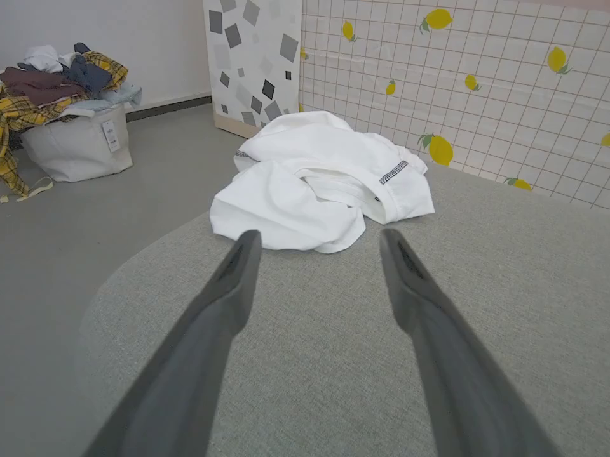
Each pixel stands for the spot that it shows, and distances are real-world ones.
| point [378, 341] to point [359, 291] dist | 5 centimetres |
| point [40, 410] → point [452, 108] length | 120 centimetres |
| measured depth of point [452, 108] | 92 centimetres |
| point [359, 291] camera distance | 28 centimetres |
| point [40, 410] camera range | 55 centimetres |
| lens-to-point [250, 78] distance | 131 centimetres |
